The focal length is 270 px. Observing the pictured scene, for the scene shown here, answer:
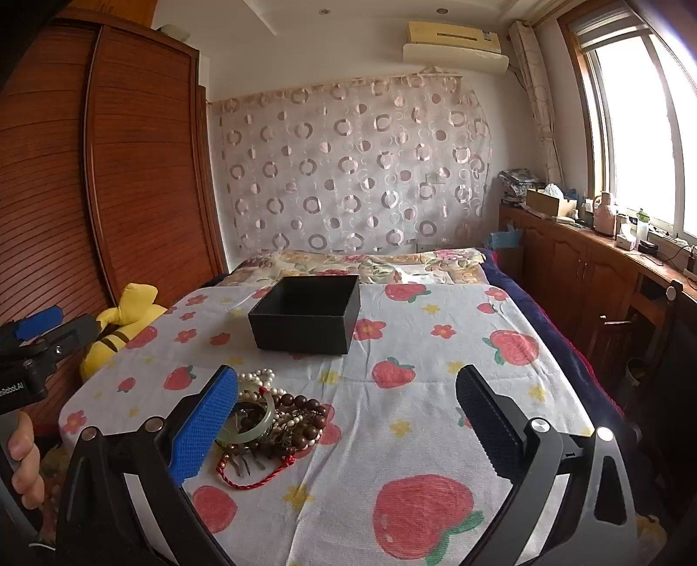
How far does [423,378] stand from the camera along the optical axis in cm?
27.7

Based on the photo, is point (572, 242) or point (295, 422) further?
point (572, 242)

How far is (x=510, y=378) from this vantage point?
9.94 inches

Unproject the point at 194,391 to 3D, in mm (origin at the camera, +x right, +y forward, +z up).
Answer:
(-186, 275, -119)

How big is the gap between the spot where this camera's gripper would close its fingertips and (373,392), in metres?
0.155

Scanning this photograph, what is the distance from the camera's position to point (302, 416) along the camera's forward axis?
0.743 ft

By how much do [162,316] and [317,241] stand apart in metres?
1.840

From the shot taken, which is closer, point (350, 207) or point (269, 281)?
point (269, 281)

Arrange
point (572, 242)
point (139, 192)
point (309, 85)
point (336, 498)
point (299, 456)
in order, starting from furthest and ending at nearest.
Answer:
point (309, 85) → point (572, 242) → point (139, 192) → point (299, 456) → point (336, 498)

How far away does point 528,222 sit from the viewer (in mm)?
1508

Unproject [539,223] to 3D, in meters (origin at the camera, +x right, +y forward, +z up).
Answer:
(1.255, 1.380, 0.461)

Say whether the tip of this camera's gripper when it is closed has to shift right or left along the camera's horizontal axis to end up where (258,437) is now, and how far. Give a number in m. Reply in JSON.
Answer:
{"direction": "left", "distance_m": 0.077}

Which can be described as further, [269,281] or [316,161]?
[316,161]

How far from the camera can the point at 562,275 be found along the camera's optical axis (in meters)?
1.180

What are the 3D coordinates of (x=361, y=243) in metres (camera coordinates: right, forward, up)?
(0.121, 2.209, 0.420)

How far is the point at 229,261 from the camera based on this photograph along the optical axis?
7.760ft

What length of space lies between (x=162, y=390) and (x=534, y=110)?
2526 mm

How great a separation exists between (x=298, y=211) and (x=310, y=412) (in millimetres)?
2097

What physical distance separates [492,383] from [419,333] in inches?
5.01

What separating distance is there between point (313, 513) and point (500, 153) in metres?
2.436

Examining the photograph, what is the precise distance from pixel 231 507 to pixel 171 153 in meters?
1.347

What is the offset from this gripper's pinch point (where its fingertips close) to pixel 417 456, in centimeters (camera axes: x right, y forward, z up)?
(5.8, 6.0, -10.0)

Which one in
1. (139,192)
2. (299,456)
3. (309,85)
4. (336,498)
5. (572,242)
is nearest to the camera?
(336,498)

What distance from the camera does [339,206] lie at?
2.093 meters

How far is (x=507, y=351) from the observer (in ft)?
0.966

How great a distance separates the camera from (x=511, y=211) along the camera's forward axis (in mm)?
1720

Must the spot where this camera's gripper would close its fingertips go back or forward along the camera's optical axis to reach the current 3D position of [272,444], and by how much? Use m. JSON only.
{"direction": "forward", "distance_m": 0.069}
